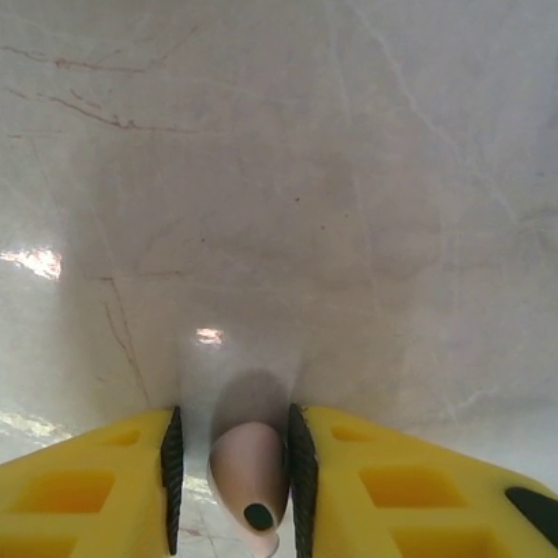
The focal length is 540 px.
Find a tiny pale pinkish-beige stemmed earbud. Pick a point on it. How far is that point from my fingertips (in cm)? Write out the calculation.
Where the fingertips would meet: at (235, 434), depth ≈ 9.3 cm
Tiny pale pinkish-beige stemmed earbud: at (247, 459), depth ≈ 8.6 cm
Ahead = object depth - fingertip depth = 8.6 - 9.3 = -0.7 cm
Right of the fingertips ≈ 0.2 cm
Down from the fingertips ≈ 0.2 cm
Total distance = sqrt(ahead^2 + right^2 + down^2) = sqrt((-0.7)^2 + 0.2^2 + 0.2^2) = 0.8 cm
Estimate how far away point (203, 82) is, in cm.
6.7
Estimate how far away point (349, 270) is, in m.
0.079
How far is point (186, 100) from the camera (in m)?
0.068
